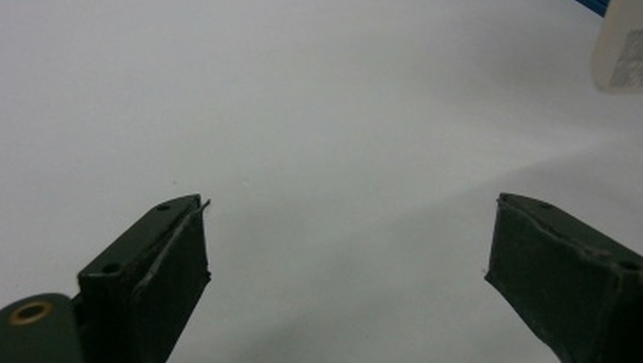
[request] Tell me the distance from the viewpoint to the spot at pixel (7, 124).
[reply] around 19.0 cm
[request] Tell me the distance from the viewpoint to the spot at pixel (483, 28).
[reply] around 26.8 cm
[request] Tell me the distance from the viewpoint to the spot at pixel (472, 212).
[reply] around 16.5 cm
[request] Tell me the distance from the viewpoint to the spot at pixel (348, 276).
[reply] around 14.3 cm
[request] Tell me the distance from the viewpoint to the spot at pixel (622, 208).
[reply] around 16.9 cm
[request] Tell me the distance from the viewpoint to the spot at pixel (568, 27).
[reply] around 27.3 cm
